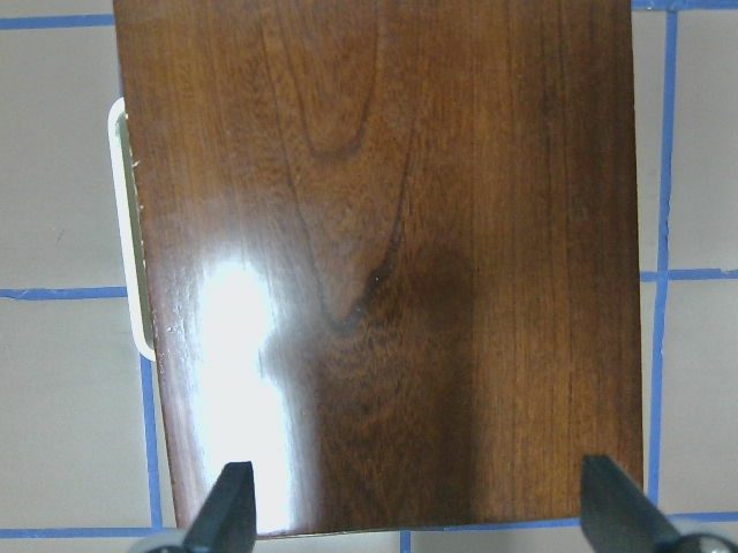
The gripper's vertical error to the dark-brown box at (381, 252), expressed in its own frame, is 5.7 centimeters up.
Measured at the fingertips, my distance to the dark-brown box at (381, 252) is 14.1 centimeters.
